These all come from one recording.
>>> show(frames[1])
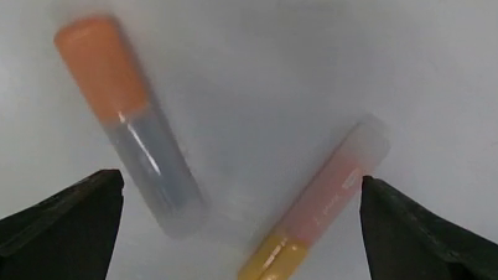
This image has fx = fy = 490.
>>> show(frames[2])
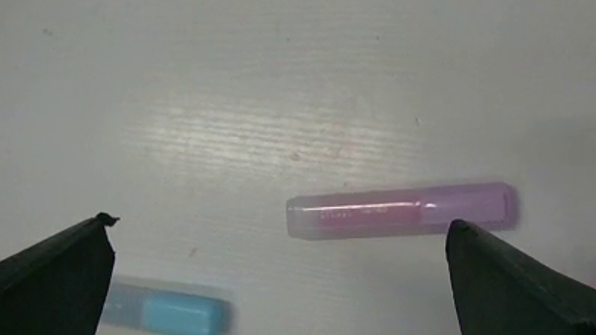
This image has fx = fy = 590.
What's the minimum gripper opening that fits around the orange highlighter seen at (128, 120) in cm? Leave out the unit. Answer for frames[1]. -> 2.8
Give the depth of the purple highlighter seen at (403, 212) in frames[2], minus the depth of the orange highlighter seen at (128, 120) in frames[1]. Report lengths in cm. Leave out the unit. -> 9.3
